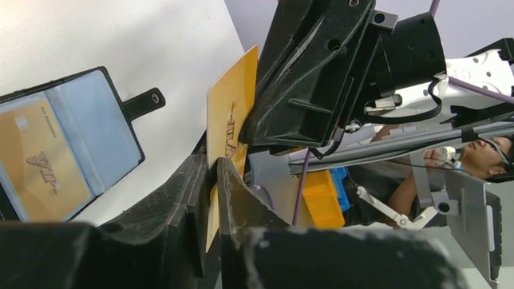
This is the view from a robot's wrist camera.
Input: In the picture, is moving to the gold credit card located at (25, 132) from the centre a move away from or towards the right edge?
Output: Away from.
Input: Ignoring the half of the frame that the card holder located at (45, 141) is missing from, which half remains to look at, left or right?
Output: Left.
